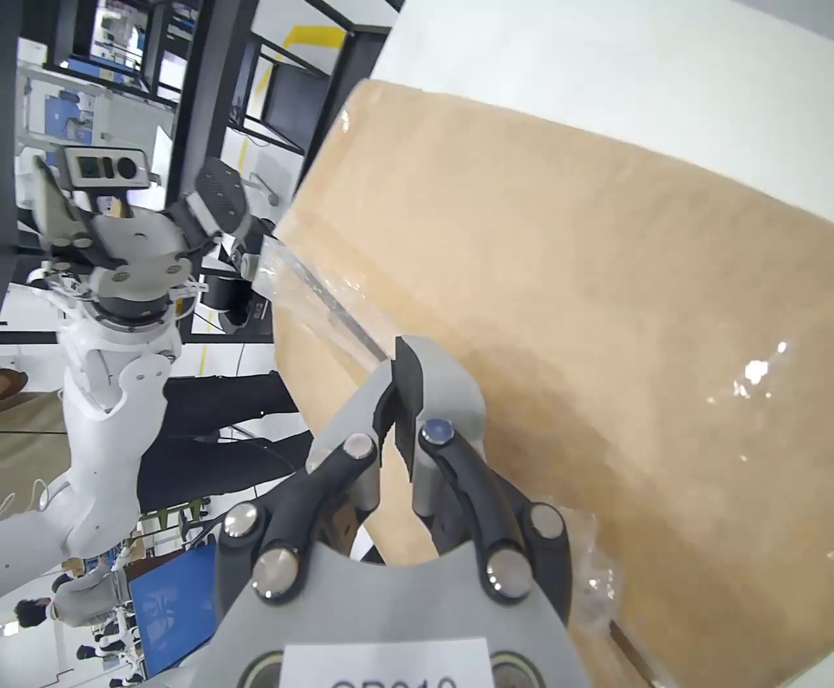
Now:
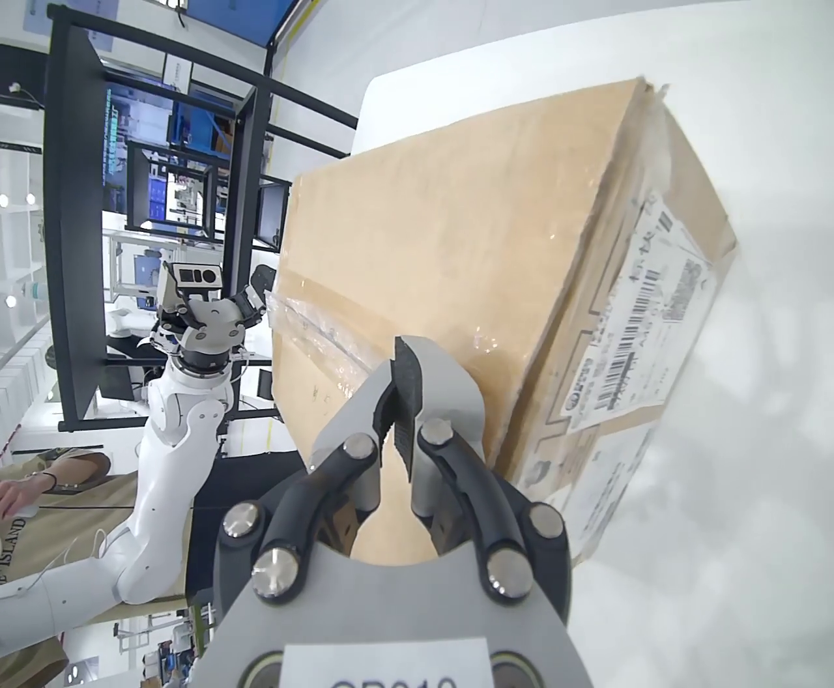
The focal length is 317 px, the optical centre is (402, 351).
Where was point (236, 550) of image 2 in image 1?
on the gripper
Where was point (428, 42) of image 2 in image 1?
out of view
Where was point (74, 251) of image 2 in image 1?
out of view
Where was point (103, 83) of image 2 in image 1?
out of view
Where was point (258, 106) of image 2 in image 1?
out of view
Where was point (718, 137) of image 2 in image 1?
out of view
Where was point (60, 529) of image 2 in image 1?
out of view
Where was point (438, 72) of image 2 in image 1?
out of view
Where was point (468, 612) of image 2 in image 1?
on the gripper
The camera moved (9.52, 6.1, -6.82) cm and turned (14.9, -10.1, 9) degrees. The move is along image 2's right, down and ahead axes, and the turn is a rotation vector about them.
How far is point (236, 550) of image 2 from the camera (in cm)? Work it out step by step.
Match in image 1: it moves with the camera, so can't triangulate
Depth by eye ~ 6.2 cm
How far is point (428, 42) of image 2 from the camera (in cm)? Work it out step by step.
Match in image 1: out of view, so can't triangulate
Depth by eye ~ 132.6 cm
